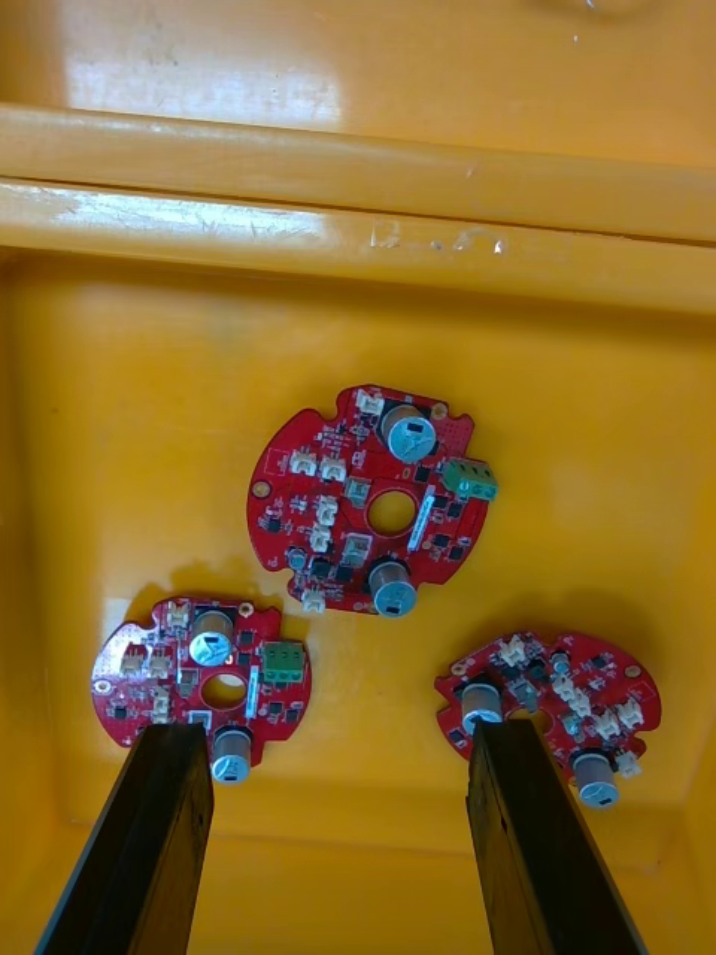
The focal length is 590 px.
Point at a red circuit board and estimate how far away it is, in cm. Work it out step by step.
Position in the image: (134, 678)
Edges: (95, 661), (309, 691)
Apparent span = sqrt((309 - 95)^2 + (691 - 661)^2) = 216 px
True span: about 9.1 cm
Distance from the camera = focal length * true span / apparent span = 590 * 9.1 / 216 = 24.9 cm
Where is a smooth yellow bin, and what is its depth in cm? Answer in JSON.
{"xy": [185, 236], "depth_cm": 14.1}
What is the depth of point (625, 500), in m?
0.226
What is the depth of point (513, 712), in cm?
25.2
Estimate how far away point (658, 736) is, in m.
0.264
